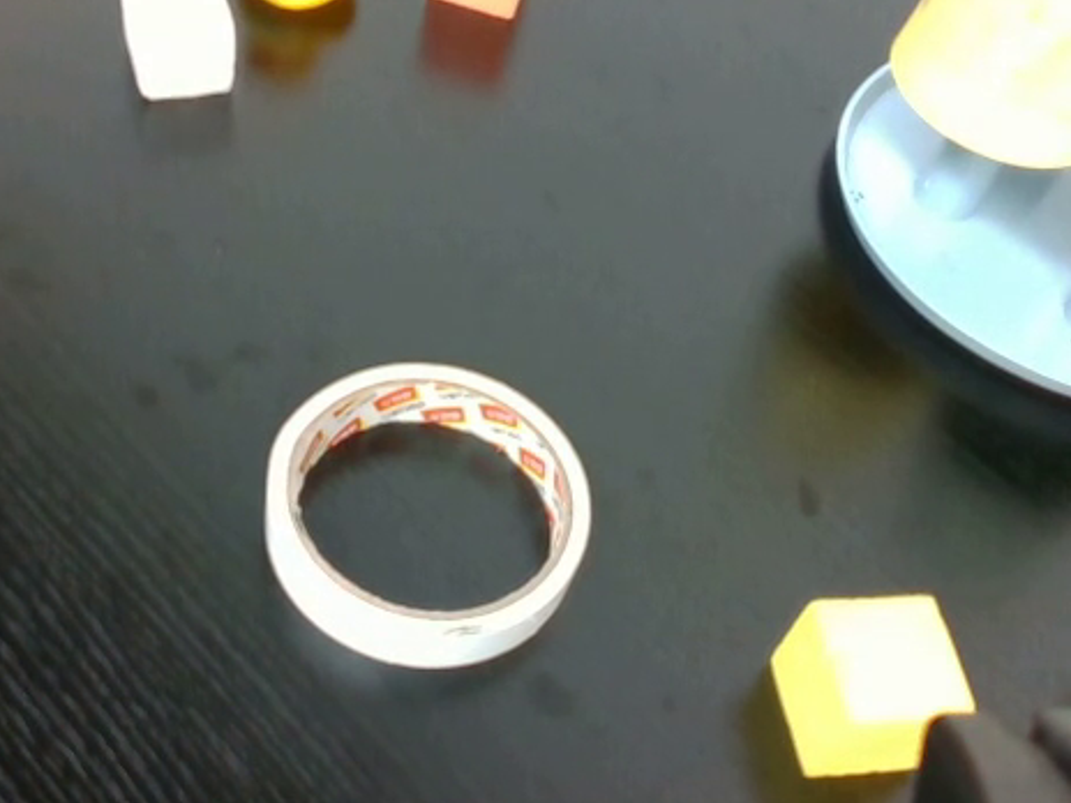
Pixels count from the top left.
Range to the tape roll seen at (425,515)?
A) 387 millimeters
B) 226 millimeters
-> A
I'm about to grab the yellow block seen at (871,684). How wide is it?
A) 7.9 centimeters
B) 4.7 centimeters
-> B
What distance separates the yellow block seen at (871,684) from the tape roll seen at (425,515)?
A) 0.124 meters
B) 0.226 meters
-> A
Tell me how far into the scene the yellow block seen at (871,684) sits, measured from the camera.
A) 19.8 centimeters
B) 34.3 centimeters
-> B
